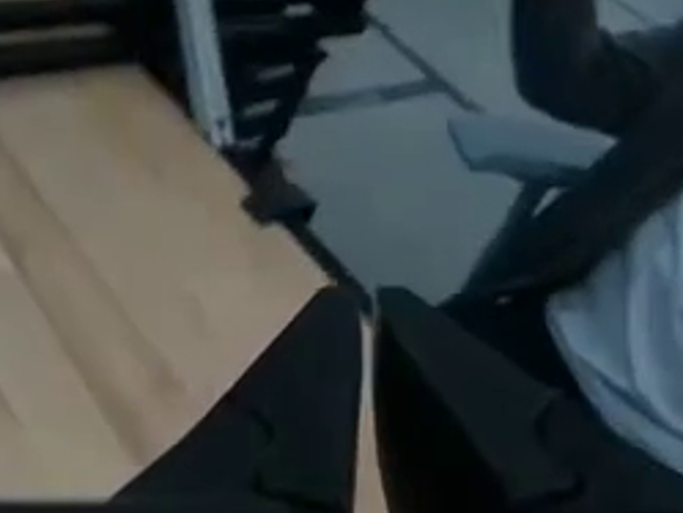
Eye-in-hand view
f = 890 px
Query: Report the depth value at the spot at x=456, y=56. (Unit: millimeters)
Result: 2958 millimeters
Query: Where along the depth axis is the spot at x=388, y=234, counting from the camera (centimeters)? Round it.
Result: 218 centimeters
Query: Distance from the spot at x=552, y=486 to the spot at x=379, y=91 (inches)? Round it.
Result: 107 inches
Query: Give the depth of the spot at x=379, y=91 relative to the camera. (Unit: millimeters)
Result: 2722 millimeters
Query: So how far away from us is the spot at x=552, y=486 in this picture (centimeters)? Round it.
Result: 6 centimeters
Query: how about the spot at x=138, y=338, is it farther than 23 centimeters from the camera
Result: yes
